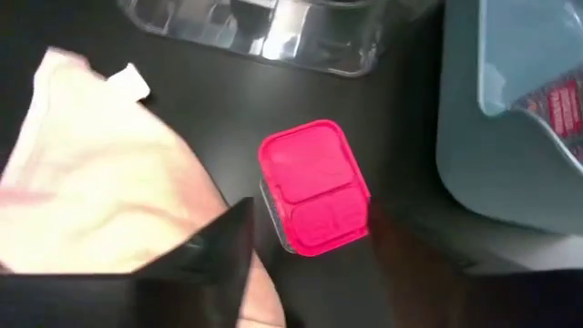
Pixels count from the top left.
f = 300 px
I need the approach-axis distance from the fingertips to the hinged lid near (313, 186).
3.7 centimetres

